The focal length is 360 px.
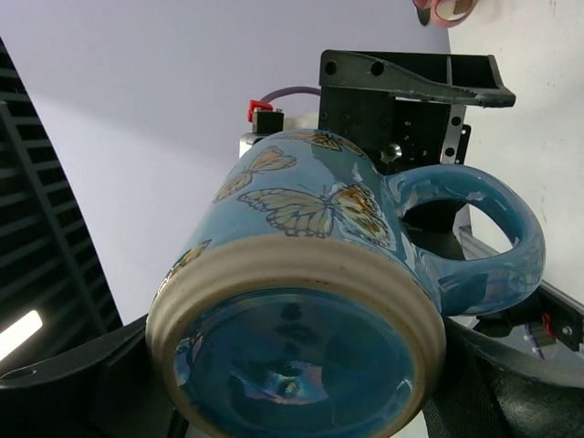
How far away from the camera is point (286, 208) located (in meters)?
0.089

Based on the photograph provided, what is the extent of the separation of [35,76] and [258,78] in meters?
0.490

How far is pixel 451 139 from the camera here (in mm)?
230

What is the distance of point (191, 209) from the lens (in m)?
0.882

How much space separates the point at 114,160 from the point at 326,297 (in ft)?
2.940

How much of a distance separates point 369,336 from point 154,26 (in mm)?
861

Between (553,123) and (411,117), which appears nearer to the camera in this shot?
(411,117)

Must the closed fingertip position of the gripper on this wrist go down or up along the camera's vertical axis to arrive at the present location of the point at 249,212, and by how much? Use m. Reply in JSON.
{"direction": "up", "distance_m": 0.021}

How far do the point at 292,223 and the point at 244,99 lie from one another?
0.776m

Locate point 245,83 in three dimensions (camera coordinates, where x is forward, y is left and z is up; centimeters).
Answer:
(78.8, 12.0, 31.1)

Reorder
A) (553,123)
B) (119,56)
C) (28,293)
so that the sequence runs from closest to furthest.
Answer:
(553,123)
(119,56)
(28,293)

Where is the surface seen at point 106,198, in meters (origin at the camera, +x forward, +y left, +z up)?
(0.870, 0.471, 0.064)

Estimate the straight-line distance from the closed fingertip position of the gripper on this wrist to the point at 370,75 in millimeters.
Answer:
125

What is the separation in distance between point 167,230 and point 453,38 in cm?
78.3

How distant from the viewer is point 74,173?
84.9cm

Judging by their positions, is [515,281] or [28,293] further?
[28,293]

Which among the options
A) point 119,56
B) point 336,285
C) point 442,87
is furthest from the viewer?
point 119,56

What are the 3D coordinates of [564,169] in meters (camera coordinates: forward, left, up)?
(0.508, -0.380, 0.080)

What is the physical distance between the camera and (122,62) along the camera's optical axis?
0.770m

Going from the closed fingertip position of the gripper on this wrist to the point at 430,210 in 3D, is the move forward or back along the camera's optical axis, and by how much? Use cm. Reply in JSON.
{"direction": "forward", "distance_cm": 6.3}

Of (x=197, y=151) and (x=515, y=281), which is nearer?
(x=515, y=281)

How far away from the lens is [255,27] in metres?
0.751

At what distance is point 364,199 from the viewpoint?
0.333ft

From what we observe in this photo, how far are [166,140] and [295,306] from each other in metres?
0.834

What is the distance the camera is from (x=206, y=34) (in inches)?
29.70

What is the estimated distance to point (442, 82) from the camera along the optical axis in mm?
191

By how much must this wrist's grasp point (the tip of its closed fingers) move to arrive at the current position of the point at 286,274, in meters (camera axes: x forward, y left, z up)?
(-0.072, 0.001, 0.007)
